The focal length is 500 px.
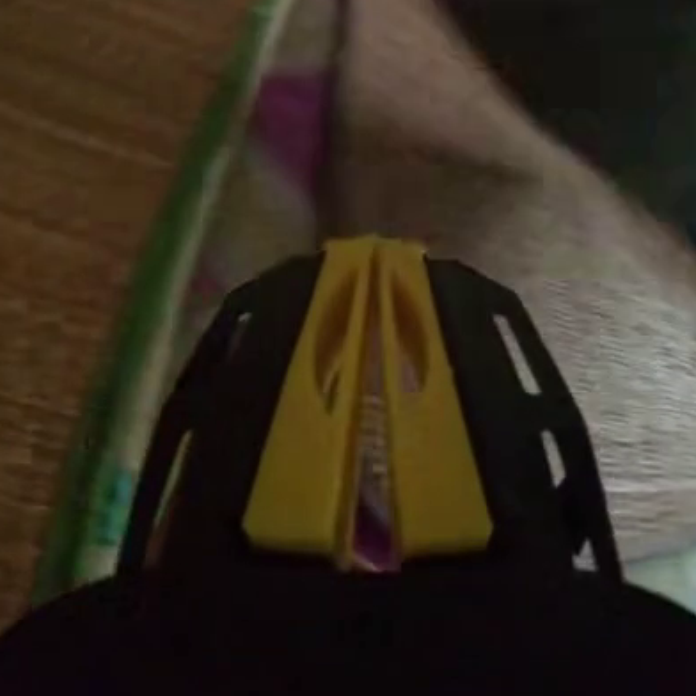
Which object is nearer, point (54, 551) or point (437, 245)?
point (54, 551)

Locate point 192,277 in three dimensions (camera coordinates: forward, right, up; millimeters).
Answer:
(289, -92, 39)

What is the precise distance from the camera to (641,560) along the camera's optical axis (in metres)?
0.335

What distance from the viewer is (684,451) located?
43.0 centimetres

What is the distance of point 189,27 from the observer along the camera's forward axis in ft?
1.219

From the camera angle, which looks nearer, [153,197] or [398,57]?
[153,197]

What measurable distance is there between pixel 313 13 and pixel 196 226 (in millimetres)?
411

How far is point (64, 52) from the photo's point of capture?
0.292 metres

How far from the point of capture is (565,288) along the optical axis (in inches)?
18.49

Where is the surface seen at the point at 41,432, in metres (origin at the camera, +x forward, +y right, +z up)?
(0.199, -0.132, -0.042)

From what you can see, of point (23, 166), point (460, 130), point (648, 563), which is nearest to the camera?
point (23, 166)

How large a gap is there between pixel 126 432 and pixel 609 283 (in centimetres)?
50.9

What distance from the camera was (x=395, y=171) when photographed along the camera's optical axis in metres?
0.426

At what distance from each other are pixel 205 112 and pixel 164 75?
4.8 centimetres

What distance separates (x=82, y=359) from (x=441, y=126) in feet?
1.468

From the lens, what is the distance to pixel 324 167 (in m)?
0.398

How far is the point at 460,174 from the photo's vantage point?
479 millimetres

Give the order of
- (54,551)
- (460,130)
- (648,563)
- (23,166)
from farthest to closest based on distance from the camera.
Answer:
(460,130)
(648,563)
(23,166)
(54,551)

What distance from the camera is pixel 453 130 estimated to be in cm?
52.6

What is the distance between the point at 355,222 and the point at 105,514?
26.0cm

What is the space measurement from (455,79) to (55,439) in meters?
0.636

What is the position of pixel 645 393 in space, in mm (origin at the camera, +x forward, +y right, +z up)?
(444, 288, -55)

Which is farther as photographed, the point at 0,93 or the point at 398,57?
the point at 398,57
